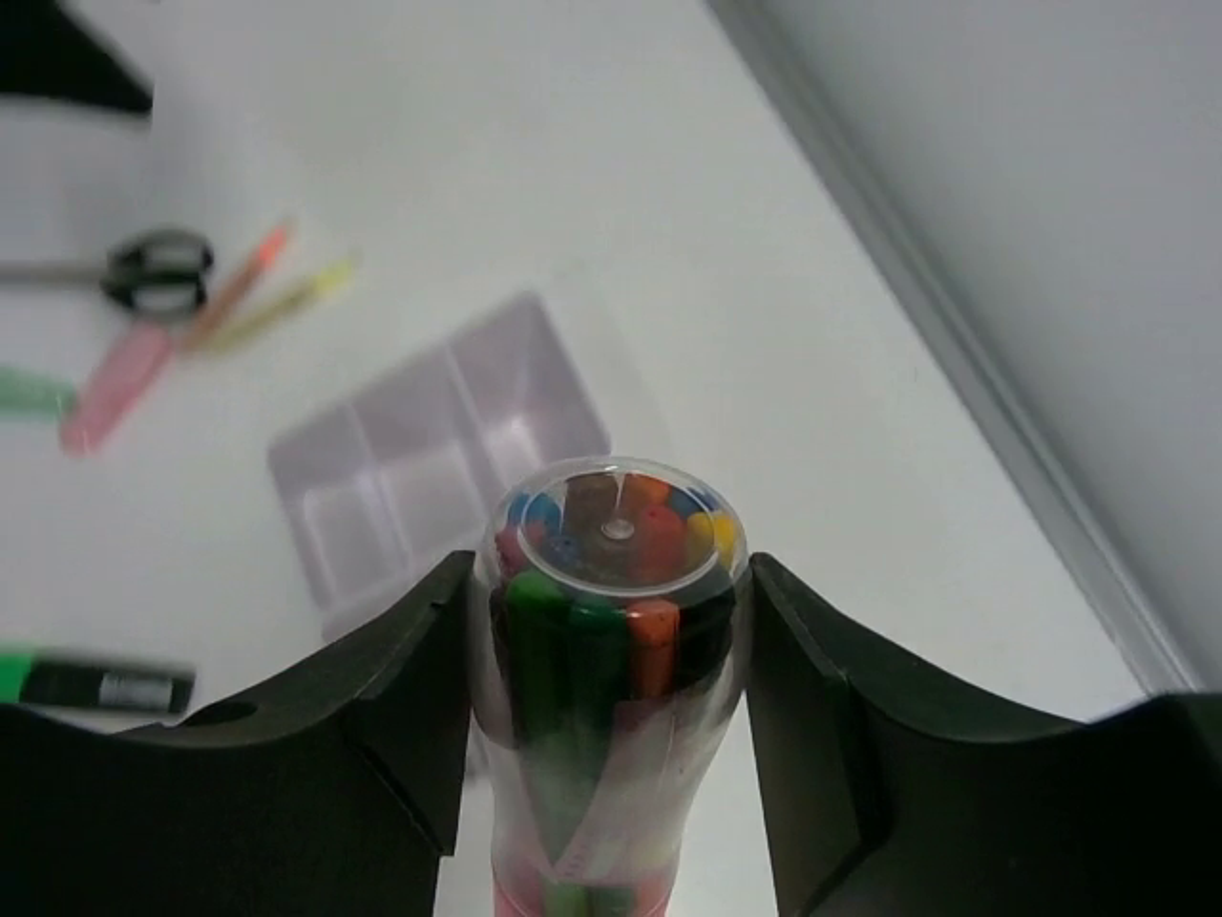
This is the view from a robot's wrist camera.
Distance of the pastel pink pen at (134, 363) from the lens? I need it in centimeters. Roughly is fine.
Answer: Approx. 45 cm.
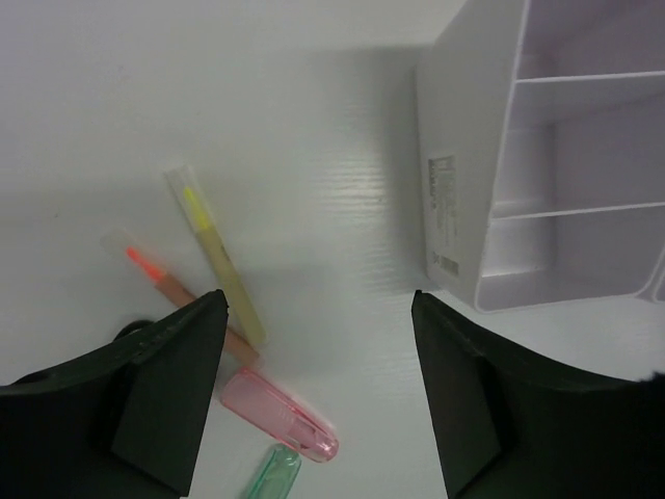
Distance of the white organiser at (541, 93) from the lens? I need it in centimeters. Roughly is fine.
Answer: Approx. 16 cm.
